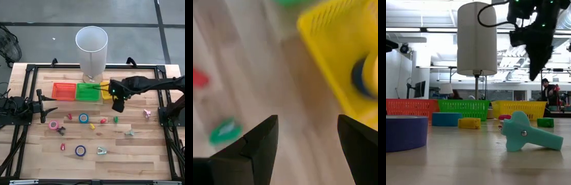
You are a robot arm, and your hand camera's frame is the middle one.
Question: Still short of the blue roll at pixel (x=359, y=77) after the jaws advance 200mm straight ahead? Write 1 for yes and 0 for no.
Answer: 0

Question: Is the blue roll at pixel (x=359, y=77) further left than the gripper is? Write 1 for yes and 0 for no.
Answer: 0

